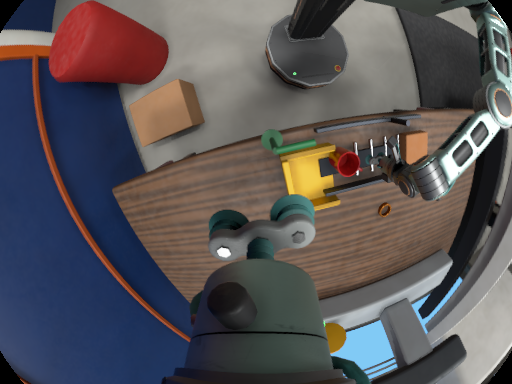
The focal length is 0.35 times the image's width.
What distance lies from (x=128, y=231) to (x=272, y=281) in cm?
146.4

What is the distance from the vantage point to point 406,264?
2.856ft

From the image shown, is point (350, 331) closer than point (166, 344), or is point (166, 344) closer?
point (166, 344)

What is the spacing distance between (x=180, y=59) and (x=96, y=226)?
1389 mm

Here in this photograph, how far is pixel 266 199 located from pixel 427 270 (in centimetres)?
123.5

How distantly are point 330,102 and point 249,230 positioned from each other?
1489 mm

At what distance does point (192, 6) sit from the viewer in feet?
2.89

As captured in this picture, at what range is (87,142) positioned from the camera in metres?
0.83

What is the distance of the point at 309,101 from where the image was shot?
1.26 meters

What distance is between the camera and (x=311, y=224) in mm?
103

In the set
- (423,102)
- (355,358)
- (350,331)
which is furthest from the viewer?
(350,331)

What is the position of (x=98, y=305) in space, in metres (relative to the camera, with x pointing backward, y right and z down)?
(-0.636, -0.941, 0.678)

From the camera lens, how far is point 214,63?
3.742 ft

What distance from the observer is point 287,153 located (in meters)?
0.56

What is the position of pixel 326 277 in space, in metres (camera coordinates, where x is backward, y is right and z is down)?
(-0.876, 0.390, 0.472)

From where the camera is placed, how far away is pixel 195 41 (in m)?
1.05

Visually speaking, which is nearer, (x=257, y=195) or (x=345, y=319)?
(x=257, y=195)

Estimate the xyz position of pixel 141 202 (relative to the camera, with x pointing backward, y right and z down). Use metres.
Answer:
(-0.698, -0.510, 0.047)

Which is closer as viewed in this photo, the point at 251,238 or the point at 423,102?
the point at 251,238

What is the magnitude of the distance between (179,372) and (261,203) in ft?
2.15

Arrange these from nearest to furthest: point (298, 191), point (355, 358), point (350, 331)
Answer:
point (298, 191)
point (355, 358)
point (350, 331)

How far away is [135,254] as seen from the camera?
44.12 inches

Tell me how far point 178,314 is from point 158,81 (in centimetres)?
210.0
